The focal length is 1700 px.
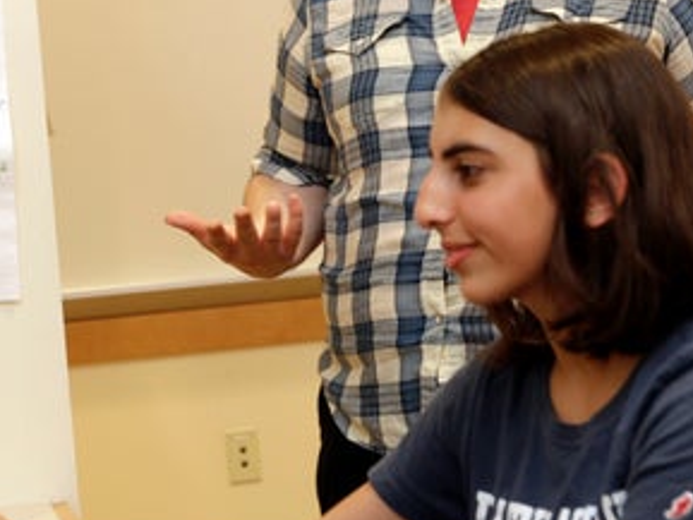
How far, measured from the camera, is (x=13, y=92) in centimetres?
205

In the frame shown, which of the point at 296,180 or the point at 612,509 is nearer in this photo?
the point at 612,509

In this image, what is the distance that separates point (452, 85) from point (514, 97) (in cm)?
7

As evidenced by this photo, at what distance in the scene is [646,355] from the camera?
1374 mm

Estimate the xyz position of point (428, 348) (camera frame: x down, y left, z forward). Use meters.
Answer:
(0.10, -0.09, 1.96)

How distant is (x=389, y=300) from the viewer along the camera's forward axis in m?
1.98

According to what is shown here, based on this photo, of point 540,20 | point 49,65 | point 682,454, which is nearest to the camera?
point 682,454

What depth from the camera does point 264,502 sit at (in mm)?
3515

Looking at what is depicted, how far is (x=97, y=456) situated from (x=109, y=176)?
56 cm

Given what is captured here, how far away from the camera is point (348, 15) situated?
2044 millimetres

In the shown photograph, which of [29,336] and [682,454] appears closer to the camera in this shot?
[682,454]

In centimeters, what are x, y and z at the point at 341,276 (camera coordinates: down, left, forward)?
(2, 1, 204)

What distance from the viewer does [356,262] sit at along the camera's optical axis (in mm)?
2012

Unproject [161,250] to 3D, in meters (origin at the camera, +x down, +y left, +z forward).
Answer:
(-0.02, 0.37, 3.42)

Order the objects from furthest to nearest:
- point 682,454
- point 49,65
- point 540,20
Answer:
point 49,65, point 540,20, point 682,454

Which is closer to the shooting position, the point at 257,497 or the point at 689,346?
the point at 689,346

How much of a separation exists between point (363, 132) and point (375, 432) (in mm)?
349

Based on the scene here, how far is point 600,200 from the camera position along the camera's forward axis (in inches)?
52.8

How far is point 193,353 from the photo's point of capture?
3.44m

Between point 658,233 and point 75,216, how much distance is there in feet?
7.13

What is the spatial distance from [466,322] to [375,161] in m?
0.22

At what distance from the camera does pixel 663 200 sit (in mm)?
1329

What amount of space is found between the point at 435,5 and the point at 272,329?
1570 millimetres
